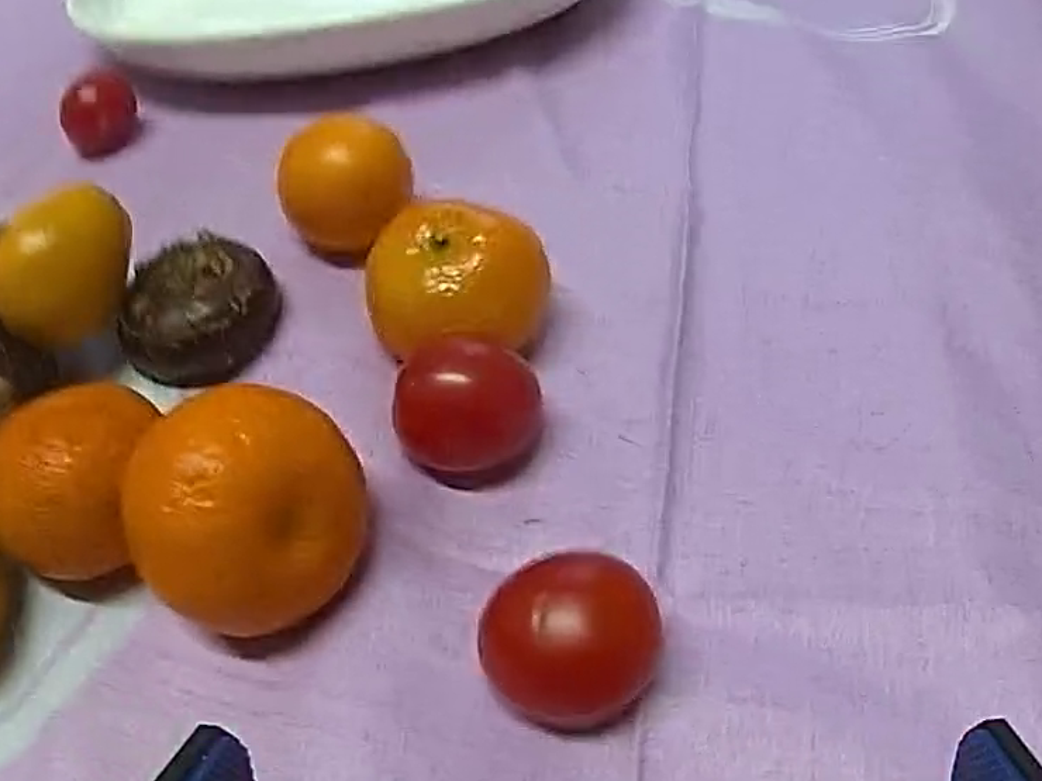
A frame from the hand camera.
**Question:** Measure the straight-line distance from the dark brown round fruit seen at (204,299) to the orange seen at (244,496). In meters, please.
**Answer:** approx. 0.078 meters

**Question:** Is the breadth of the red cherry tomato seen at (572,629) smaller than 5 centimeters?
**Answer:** yes

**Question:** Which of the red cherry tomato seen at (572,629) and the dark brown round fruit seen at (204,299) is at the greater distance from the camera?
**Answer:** the dark brown round fruit

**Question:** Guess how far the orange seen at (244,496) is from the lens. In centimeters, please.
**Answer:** approx. 13.4 centimeters

